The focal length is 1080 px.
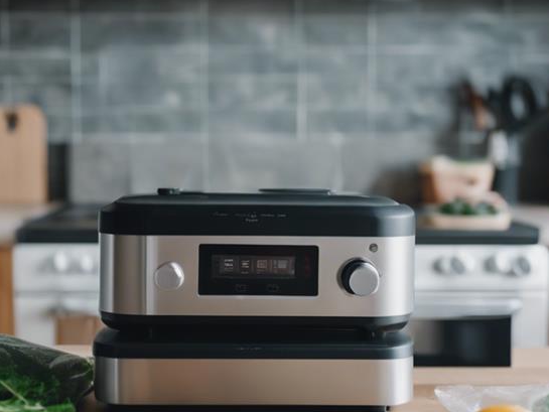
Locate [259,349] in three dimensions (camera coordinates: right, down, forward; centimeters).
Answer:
(-2, 16, 123)

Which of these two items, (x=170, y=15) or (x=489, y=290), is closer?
(x=489, y=290)

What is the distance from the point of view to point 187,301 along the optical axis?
1235 mm

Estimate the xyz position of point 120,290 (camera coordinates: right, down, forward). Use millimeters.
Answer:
(-177, 97, 1234)

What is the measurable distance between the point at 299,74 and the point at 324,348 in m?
2.46

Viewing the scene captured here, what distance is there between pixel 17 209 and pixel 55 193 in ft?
0.90

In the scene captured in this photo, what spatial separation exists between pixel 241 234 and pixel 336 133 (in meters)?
2.42

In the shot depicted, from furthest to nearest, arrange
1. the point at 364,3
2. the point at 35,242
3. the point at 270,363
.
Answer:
the point at 364,3
the point at 35,242
the point at 270,363

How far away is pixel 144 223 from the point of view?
1230 millimetres

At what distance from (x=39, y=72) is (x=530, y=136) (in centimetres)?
167

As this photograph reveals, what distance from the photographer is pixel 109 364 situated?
1228mm

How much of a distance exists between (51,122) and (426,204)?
1278mm

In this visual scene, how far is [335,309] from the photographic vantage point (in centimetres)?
124

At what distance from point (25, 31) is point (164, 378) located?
2604 mm

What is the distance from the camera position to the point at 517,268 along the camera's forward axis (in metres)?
2.80

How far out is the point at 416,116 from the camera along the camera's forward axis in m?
3.63

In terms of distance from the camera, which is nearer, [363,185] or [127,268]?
[127,268]

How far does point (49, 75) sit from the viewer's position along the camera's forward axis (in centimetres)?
362

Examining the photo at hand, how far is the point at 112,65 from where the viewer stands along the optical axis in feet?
11.9

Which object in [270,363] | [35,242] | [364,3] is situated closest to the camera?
[270,363]

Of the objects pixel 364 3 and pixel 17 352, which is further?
pixel 364 3

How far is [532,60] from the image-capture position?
11.9 ft

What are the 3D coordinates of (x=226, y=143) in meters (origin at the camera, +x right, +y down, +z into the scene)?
(-0.16, -0.21, 3.60)
